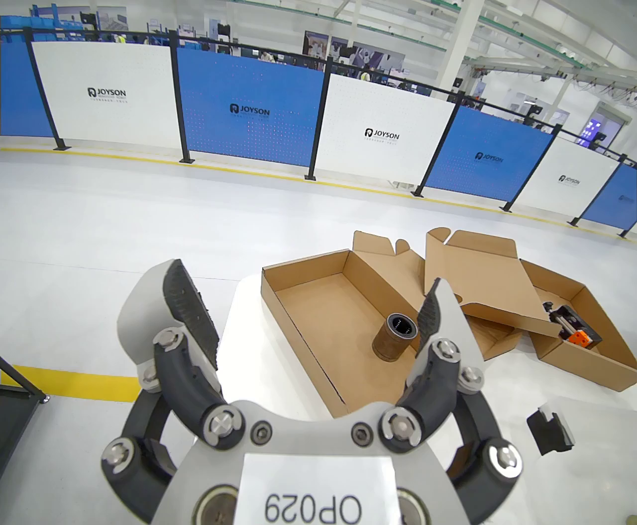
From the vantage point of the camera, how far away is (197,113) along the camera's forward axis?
2.27 m

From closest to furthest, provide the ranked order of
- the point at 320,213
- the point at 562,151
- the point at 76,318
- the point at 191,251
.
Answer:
the point at 76,318
the point at 191,251
the point at 320,213
the point at 562,151

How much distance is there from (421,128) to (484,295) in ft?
8.68

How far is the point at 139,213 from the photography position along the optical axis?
1.69 m

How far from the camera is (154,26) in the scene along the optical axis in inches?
244.67

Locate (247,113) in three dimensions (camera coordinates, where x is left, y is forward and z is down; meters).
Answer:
(0.614, 2.316, -1.515)

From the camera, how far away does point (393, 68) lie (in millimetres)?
7880

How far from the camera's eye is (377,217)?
2306 mm

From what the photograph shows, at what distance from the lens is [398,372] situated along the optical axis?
38.8 cm

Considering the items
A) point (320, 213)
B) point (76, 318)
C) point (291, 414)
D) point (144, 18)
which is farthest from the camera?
point (144, 18)

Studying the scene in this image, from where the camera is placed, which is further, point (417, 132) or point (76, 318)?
point (417, 132)

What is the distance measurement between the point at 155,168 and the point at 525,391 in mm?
2870

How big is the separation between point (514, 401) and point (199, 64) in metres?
2.94

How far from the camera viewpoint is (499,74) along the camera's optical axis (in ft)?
25.28

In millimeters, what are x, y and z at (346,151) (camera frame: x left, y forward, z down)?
(-416, 2628, -1270)

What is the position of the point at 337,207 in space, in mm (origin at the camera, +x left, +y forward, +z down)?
(-283, 2330, -575)

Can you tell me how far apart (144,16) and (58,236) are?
893.3 cm

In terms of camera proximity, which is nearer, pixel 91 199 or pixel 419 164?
pixel 91 199

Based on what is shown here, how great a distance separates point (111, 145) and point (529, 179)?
4906 mm

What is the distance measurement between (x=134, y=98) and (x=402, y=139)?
2725mm

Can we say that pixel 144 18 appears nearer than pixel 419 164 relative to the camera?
No

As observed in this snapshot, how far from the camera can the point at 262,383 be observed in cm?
33.4

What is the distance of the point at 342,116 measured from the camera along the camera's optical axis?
7.864 feet
